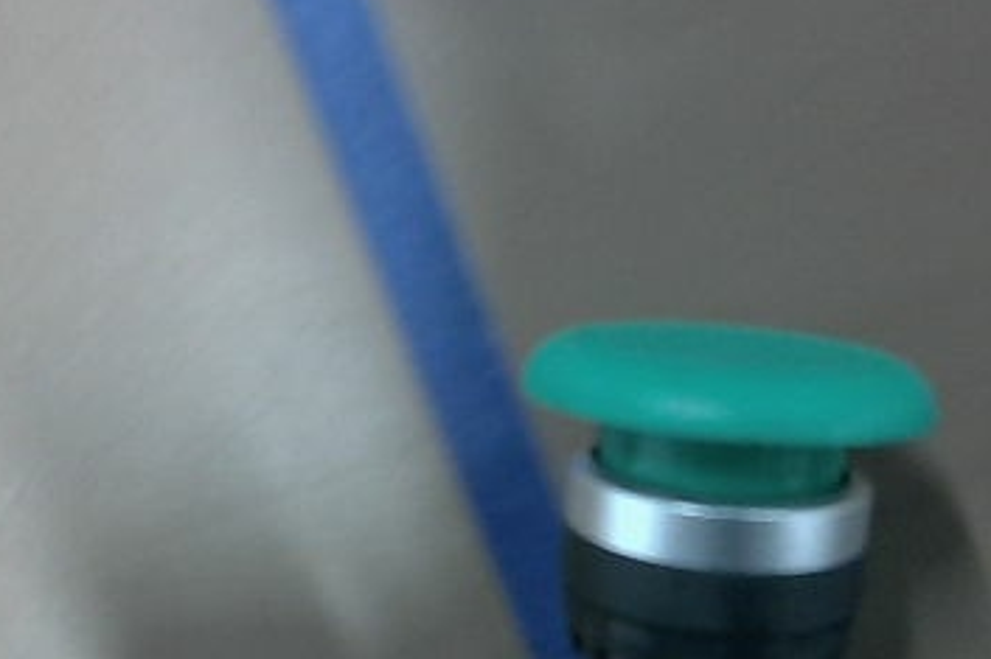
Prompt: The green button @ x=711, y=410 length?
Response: 1.5 inches.

